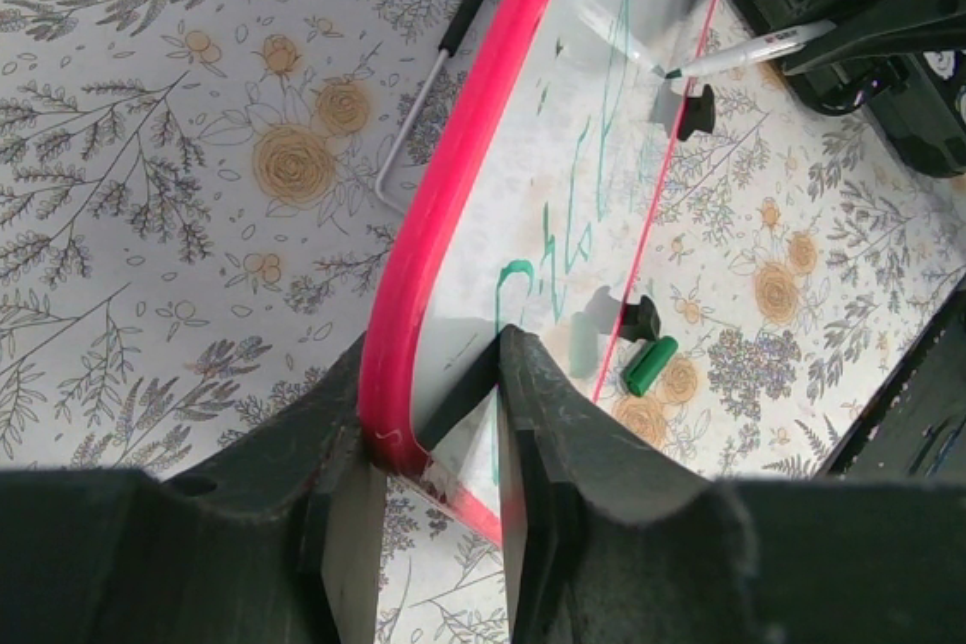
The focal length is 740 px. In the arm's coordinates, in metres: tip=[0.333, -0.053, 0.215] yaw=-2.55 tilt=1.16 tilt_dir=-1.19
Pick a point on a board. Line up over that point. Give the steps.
Board: pixel (521, 235)
Where the gripper would land: (451, 348)
Error right in the image ≈ 0.005 m
Error up in the image ≈ 0.021 m
Image right, in the arm's axes = (cos(yaw), sin(yaw)) = (cos(-2.55), sin(-2.55)) = (-0.830, -0.558)
Image up, in the arm's axes = (-sin(yaw), cos(yaw)) = (0.558, -0.830)
Move = error right × image right + error up × image up = 0.005 × (-0.830, -0.558) + 0.021 × (0.558, -0.830) = (0.008, -0.020) m
Goal = tip + move = (0.333, -0.053) + (0.008, -0.020) = (0.341, -0.073) m
Length of the move = √(0.008² + (-0.020)²) = 0.022 m
Already lined up (within 0.02 m)? 0.022 ≥ 0.02, so no
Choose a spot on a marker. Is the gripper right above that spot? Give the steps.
Marker: pixel (783, 41)
Where the gripper would land: (451, 348)
Error right in the image ≈ 0.182 m
Error up in the image ≈ 0.145 m
Image right, in the arm's axes = (cos(yaw), sin(yaw)) = (cos(-2.55), sin(-2.55)) = (-0.830, -0.558)
Image up, in the arm's axes = (-sin(yaw), cos(yaw)) = (0.558, -0.830)
Move = error right × image right + error up × image up = 0.182 × (-0.830, -0.558) + 0.145 × (0.558, -0.830) = (-0.070, -0.222) m
Goal = tip + move = (0.333, -0.053) + (-0.070, -0.222) = (0.263, -0.275) m
Length of the move = √((-0.070)² + (-0.222)²) = 0.233 m
Lined up (within 0.02 m)? 0.233 ≥ 0.02, so no
